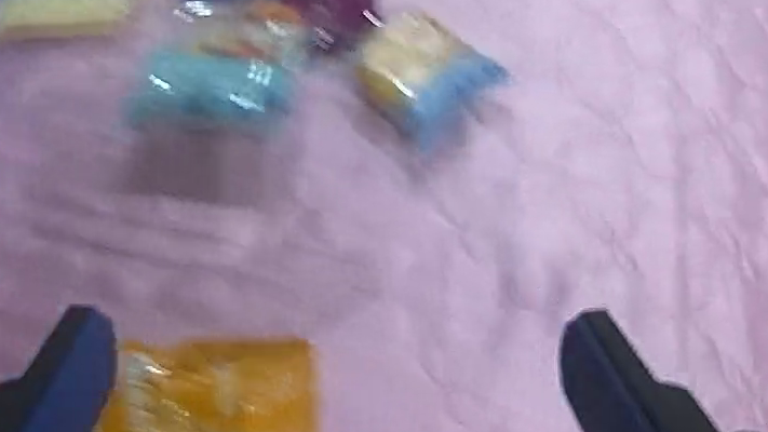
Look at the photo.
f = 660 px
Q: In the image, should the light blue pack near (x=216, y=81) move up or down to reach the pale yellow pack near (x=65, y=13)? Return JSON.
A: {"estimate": "up"}
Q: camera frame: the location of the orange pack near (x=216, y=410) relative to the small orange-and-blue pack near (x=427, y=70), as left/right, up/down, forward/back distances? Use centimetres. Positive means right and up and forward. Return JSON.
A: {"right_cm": -8.8, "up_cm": -13.6, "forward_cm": -6.3}
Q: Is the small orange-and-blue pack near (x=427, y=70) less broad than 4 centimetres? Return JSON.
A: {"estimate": false}
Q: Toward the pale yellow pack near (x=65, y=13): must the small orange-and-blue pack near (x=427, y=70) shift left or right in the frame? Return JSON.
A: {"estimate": "left"}
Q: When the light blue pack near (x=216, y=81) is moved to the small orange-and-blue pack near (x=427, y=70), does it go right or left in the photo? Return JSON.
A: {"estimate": "right"}
